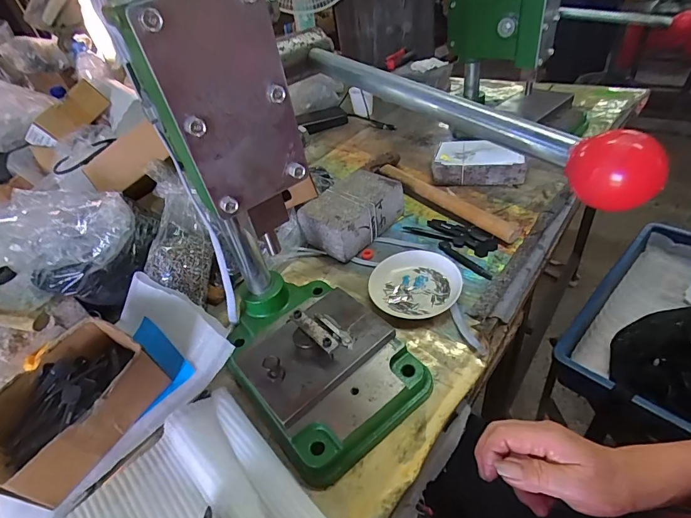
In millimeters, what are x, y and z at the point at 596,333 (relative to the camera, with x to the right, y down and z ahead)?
(418, 125, 660)

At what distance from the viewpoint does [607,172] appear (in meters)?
0.167

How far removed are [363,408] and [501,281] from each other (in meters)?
0.245

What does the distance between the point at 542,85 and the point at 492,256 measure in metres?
0.502

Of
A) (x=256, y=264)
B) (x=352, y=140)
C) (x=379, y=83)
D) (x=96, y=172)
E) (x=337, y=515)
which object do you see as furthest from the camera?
(x=352, y=140)

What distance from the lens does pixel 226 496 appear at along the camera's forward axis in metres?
0.362

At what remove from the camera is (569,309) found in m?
1.091

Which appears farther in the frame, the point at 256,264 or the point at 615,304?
the point at 615,304

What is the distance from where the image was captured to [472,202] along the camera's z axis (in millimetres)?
641

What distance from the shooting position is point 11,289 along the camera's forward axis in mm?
535

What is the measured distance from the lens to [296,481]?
0.369 metres

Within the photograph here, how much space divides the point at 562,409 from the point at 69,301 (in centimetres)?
97.4

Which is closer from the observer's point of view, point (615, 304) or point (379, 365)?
point (379, 365)

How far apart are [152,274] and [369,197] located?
1.064 feet

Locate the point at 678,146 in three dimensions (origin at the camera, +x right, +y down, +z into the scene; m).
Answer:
(1.142, -0.386, 1.360)

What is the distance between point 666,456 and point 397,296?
302mm

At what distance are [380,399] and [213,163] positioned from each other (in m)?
0.265

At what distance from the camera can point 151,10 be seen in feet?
0.637

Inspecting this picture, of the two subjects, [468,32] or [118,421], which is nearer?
[118,421]

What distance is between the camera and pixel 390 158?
0.737m

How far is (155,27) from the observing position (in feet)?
0.647

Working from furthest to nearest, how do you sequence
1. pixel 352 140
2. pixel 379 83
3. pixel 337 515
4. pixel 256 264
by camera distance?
pixel 352 140
pixel 256 264
pixel 337 515
pixel 379 83

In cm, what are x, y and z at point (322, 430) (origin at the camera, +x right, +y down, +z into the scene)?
(-2.2, 16.5, 38.1)
